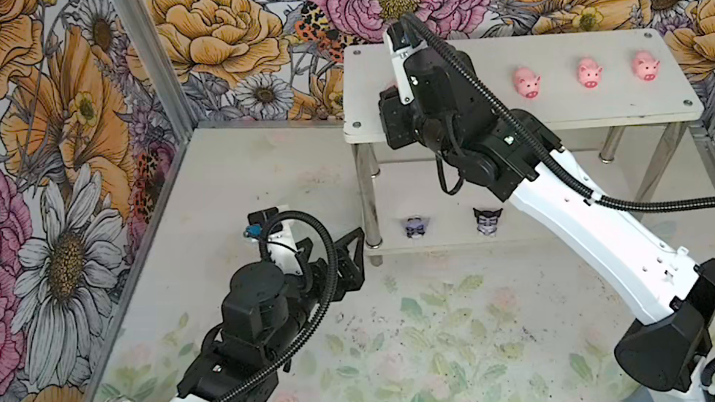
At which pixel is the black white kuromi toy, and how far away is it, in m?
(485, 222), 0.938 m
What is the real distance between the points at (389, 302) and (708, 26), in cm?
81.7
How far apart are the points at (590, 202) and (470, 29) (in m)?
0.649
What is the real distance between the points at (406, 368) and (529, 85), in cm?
48.3
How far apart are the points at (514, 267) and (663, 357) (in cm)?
49.7
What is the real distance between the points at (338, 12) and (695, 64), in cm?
74.2
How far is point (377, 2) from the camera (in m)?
1.036
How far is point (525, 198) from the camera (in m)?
0.539
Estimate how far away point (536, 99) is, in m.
0.781
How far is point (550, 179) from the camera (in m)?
0.527
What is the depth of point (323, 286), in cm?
70.1
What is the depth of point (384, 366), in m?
0.891
